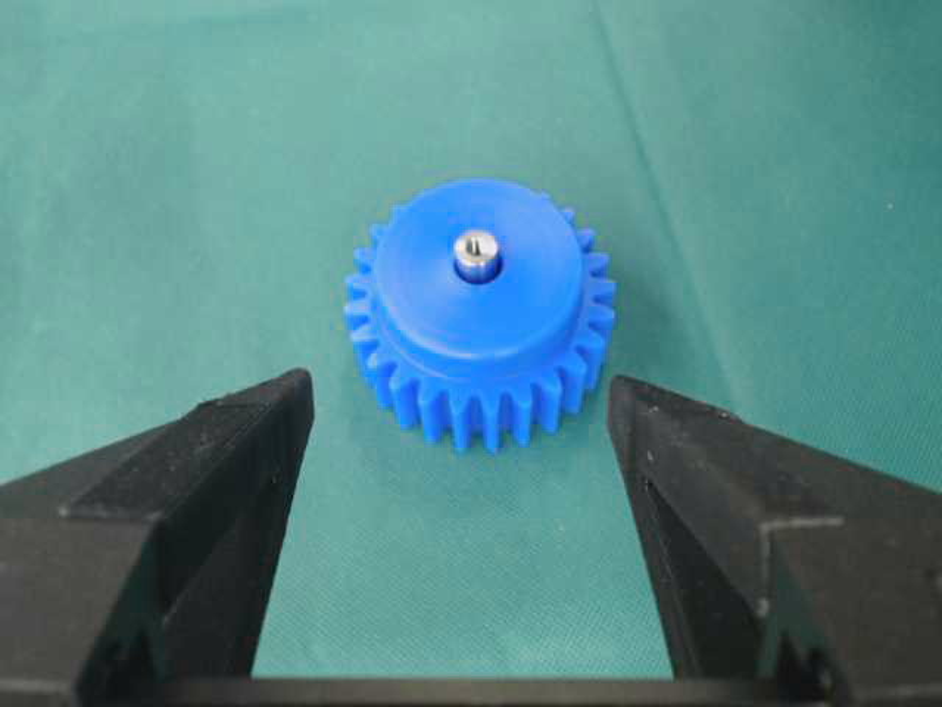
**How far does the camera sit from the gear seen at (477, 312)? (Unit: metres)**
0.259 m from the camera.

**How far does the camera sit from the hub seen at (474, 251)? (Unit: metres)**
0.266 m from the camera.

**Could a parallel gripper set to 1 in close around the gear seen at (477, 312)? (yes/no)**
No.

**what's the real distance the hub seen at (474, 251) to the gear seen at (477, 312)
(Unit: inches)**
About 0.7 in apart.

